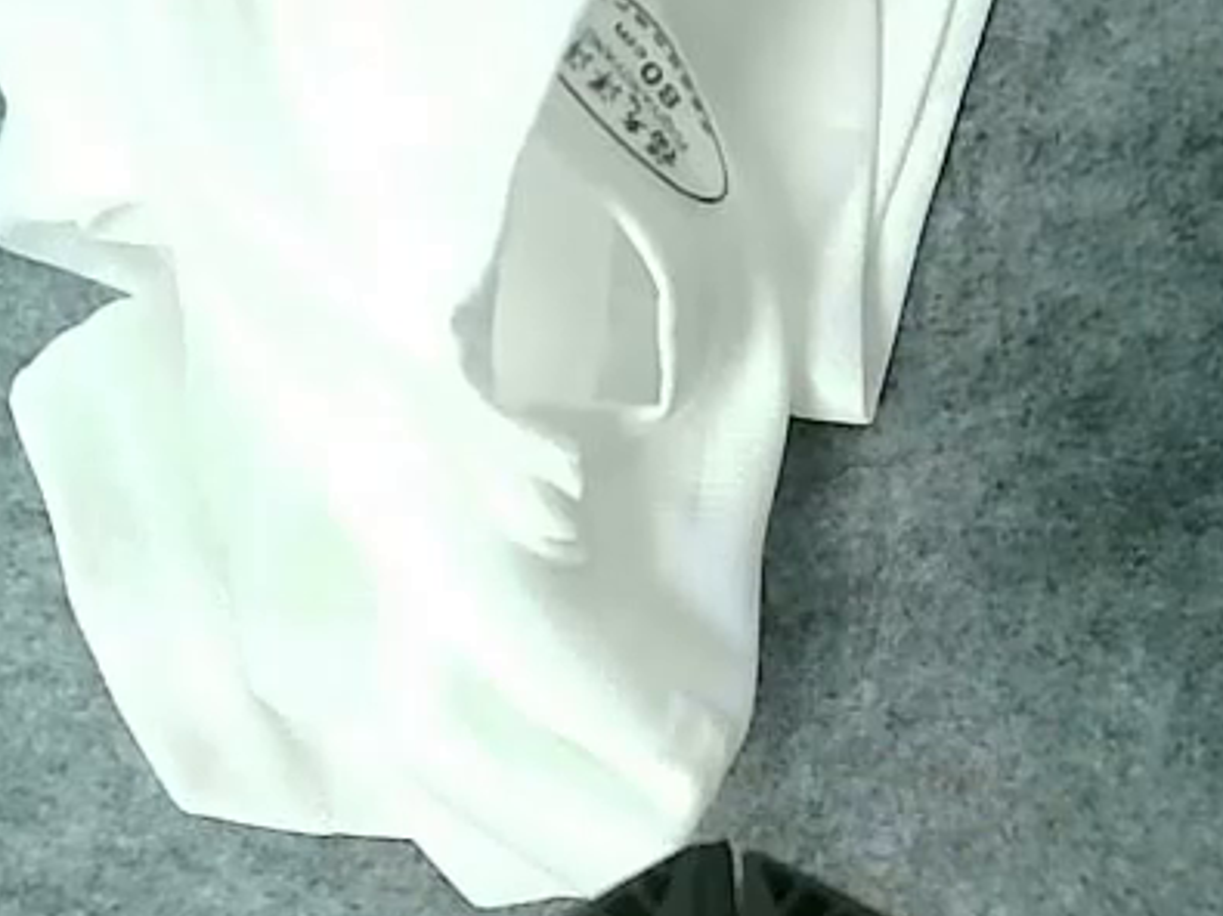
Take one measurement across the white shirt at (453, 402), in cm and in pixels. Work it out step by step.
Actual size ≈ 10.5 cm
Endpoints: (13, 402), (877, 402)
Size in pixels = 877 - 13 = 864 px
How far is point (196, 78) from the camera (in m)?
0.138
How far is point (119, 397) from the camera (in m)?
0.166
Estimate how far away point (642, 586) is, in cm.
17.0
